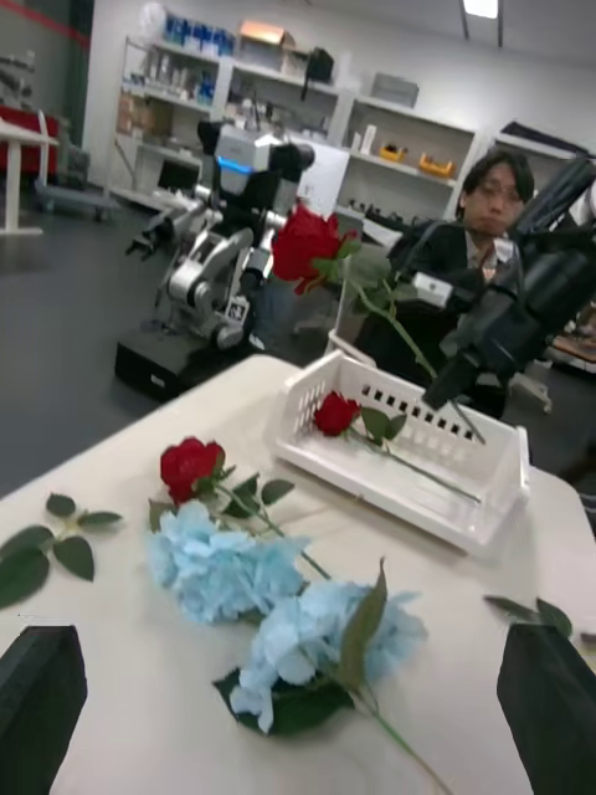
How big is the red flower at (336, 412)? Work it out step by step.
Actual span ≈ 6.8 cm
Edges: (324, 432), (346, 399)
Span in pixels = √((346 - 324)² + (432 - 399)²) = 40 px
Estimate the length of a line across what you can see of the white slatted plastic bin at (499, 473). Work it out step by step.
Actual span ≈ 36.5 cm
Edges: (284, 386), (522, 503)
Span in pixels = √((522 - 284)² + (503 - 386)²) = 265 px
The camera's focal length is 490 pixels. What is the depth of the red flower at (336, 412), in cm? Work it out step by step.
Depth = focal length × actual span / span in pixels = 490 × 6.8 / 40 = 83.3 cm
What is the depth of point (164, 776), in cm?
34.5
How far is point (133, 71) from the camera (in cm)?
531.7
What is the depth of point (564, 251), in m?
0.450
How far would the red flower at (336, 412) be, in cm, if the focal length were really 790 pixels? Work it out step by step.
Depth = focal length × actual span / span in pixels = 790 × 6.8 / 40 = 134.3 cm
